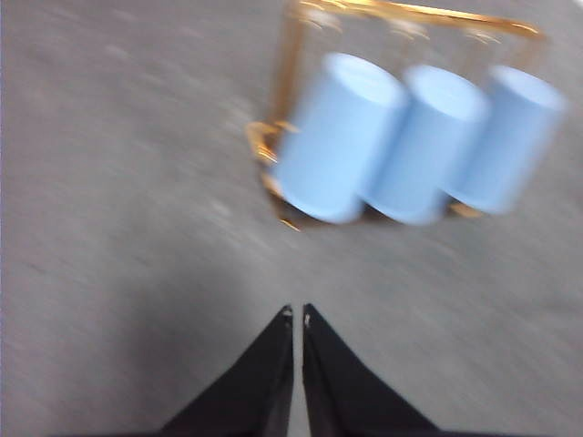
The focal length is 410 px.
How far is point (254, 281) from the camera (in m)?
0.35
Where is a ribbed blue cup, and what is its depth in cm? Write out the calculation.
Pixel: (347, 117)
Edge pixels: (305, 212), (371, 63)
Apparent size = sqrt((371 - 305)^2 + (212 - 63)^2) = 163 px
Actual size ≈ 12.5 cm
Depth = focal length * actual size / apparent size = 410 * 12.5 / 163 = 31.4 cm
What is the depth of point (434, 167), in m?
0.33
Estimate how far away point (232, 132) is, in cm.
44.5
